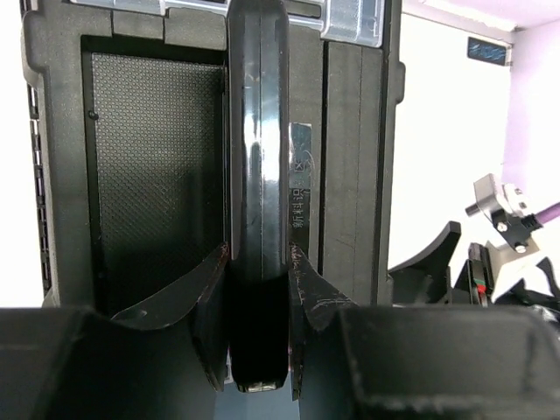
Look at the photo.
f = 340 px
Please determine how far apart point (550, 181) and point (510, 222) are. (in metres)
0.493 m
Tell me if point (531, 221) is nearer to the camera than 0.3 m. (Y/N)
Y
Checking: how far is point (225, 250) from my camera right now in metres?
0.135 m
